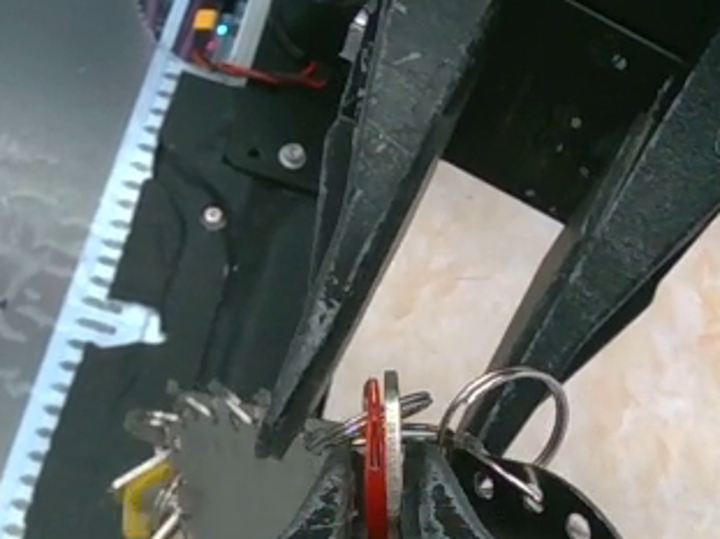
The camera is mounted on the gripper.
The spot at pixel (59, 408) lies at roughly 45.7 cm from the camera.
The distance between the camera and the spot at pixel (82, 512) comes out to 44.2 cm.
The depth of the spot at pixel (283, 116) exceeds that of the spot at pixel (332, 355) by 36.8 cm.
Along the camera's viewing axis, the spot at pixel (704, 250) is 56.7 cm out.
